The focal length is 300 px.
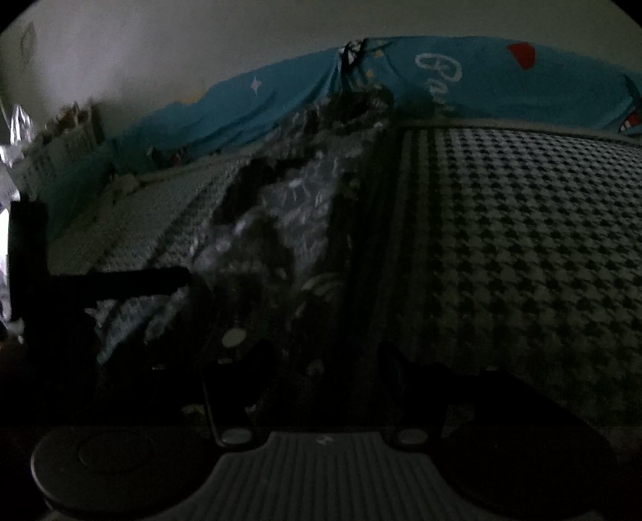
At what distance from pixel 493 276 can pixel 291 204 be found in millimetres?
191

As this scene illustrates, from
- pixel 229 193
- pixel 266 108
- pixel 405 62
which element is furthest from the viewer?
pixel 266 108

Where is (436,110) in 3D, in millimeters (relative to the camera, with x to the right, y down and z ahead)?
(199, -299, 450)

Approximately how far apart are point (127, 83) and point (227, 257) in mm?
860

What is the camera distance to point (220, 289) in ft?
0.740

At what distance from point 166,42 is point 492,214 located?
0.854 meters

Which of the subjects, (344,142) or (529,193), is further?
(344,142)

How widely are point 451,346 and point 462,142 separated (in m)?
0.345

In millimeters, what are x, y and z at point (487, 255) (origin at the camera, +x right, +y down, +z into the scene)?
(135, -18, 223)

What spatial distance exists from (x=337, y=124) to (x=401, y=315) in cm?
32.5

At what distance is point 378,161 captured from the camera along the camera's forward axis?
0.322m

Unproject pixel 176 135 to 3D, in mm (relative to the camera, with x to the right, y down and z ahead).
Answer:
(-373, -357, 628)

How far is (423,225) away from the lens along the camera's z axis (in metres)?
0.269

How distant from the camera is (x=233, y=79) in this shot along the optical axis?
0.538 meters

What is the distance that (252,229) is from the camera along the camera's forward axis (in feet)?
0.876

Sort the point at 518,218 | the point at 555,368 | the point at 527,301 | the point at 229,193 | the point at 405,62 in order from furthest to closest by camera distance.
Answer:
the point at 405,62 → the point at 229,193 → the point at 518,218 → the point at 527,301 → the point at 555,368

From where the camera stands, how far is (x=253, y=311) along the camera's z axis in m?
0.206

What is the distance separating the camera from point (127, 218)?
0.523 m

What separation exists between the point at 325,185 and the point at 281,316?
14.1 centimetres

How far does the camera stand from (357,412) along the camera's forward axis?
0.521ft

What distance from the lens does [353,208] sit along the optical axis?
0.854 ft

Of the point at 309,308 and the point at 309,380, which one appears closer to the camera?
the point at 309,380

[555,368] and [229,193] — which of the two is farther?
[229,193]
